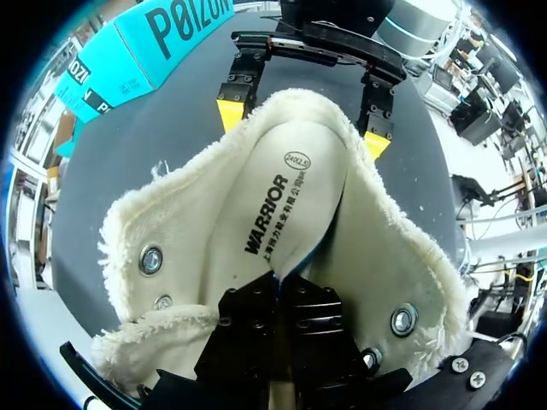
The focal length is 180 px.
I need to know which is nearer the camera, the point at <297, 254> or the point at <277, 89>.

point at <297, 254>

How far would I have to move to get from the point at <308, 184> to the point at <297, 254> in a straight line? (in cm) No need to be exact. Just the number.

4

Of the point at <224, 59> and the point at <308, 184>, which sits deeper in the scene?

point at <224, 59>

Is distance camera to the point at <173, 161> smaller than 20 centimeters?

Yes

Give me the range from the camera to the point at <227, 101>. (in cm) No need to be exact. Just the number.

11

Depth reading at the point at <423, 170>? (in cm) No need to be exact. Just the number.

14

